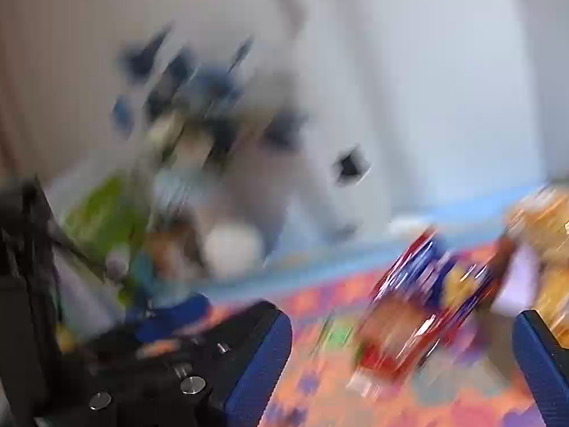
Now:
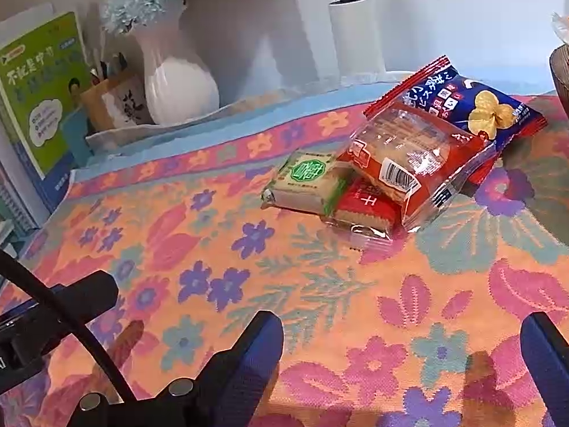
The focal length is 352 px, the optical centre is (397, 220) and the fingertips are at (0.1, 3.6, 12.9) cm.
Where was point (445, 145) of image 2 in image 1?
[424, 319]
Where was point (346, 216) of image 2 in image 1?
[365, 371]
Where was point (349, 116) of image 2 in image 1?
[363, 286]
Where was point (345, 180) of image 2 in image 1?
[362, 347]
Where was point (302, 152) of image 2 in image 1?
[335, 317]
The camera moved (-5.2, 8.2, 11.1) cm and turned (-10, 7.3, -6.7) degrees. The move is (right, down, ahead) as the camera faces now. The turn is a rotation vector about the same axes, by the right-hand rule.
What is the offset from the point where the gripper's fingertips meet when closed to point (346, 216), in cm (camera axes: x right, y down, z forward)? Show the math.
Match in image 1: (365, 371)
Lens distortion: too large to triangulate
Estimated depth ≈ 20.6 cm
Right of the camera = (x - centre x) · depth / focal length = (346 - 397) · 20.6 / 352 = -3.0 cm
Down from the camera = (y - centre y) · depth / focal length = (216 - 220) · 20.6 / 352 = -0.2 cm
From the fingertips = (right, down, depth) - fingertips = (-3.0, -0.2, 20.6) - (0.1, 3.6, 12.9) = (-3.1, -3.8, 7.7) cm
Between the fingers? no
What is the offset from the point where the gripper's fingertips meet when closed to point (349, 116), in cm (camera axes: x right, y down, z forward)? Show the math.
Match in image 1: (363, 286)
Lens distortion: small
Corrected for the turn = (363, 286) rotated by (10, -7.3, 6.7) degrees = (314, 218)
Shift in y = 218 - 116 = 102 px
Pixels from centre = 218 - 220 = -2 px
Depth = (focal length · move down - pixels from centre · move ahead) / shift = (352 · 8.2 - (-2) · 11.1) / 102 = (2886.4 - (-22.2)) / 102 = 2908.6 / 102 = 28.5 cm
Right of the camera ≈ -4.1 cm
Down from the camera ≈ -8.7 cm
From the fingertips = (right, down, depth) - fingertips = (-4.1, -8.7, 28.5) - (0.1, 3.6, 12.9) = (-4.2, -12.3, 15.6) cm
Between the fingers? no
